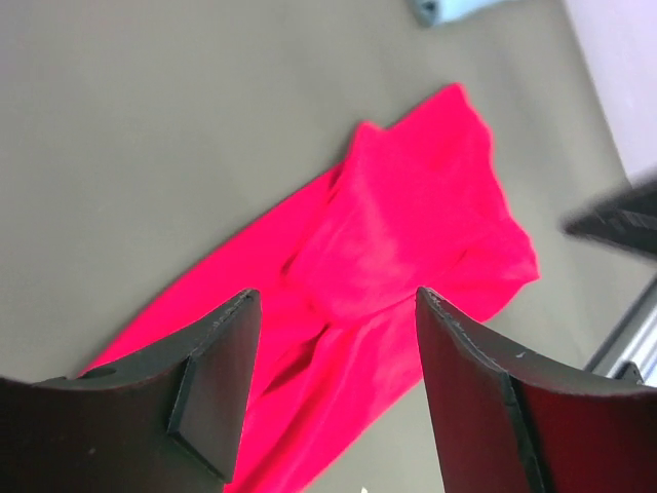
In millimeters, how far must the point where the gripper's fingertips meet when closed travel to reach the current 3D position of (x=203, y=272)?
167

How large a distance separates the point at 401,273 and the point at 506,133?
0.224 m

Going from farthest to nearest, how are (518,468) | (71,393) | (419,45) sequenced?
(419,45) > (518,468) > (71,393)

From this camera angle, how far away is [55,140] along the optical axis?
25.6cm

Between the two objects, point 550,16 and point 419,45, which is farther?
point 550,16

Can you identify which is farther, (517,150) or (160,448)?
(517,150)

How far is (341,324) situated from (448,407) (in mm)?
234

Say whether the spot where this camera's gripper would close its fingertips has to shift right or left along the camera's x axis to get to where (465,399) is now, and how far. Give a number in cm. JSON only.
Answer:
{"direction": "right", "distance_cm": 2.9}

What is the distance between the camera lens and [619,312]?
21.90 inches

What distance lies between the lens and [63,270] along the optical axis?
255mm

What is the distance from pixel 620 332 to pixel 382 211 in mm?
433

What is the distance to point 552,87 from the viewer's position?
19.76 inches

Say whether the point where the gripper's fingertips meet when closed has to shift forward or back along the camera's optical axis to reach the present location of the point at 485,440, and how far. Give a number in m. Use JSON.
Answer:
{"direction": "back", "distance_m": 0.071}

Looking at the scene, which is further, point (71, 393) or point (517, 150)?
point (517, 150)

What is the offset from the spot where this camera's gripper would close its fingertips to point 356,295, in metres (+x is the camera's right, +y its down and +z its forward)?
(0.019, 0.022, 0.195)

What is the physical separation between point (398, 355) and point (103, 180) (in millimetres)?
275

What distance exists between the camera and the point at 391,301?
0.361 metres

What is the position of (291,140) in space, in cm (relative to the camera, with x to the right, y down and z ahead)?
(-3.5, -8.9, 33.2)

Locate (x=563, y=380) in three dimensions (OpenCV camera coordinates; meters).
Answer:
(0.039, 0.023, 0.067)

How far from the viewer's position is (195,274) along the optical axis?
285 mm

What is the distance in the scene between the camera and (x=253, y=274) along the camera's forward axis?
11.95 inches

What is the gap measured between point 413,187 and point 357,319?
136 millimetres

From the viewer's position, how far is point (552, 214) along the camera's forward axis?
0.492 metres

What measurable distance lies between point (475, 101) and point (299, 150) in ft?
0.735

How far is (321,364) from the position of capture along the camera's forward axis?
32.9cm

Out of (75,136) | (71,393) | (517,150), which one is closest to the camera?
(71,393)

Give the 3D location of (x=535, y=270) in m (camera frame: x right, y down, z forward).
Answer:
(0.227, 0.026, 0.449)
